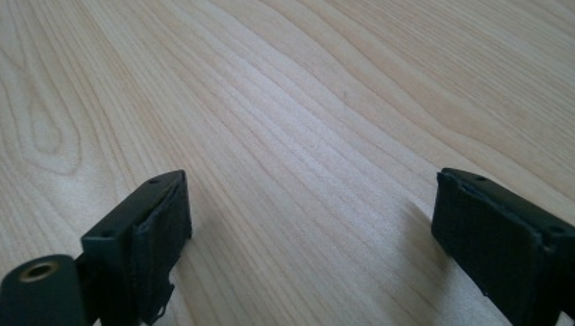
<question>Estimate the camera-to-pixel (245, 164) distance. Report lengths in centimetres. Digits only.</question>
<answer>11.4</answer>
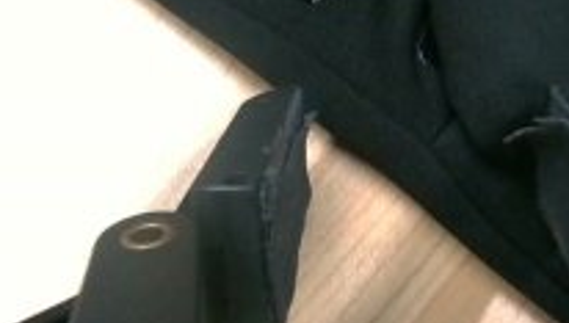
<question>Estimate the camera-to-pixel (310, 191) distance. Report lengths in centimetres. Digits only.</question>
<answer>11.2</answer>
